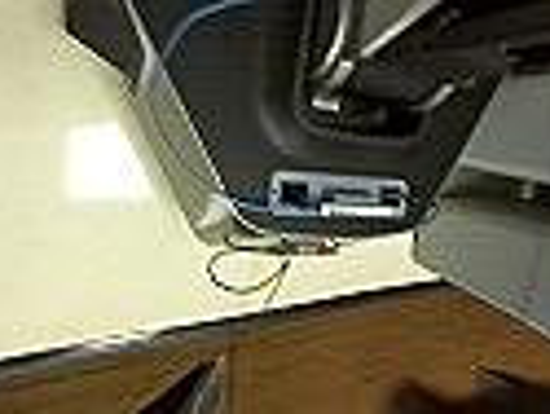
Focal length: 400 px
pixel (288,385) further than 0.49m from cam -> yes
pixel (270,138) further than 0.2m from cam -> yes
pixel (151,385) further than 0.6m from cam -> yes
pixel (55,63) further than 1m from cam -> no
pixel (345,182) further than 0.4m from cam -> yes
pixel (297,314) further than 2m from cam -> no
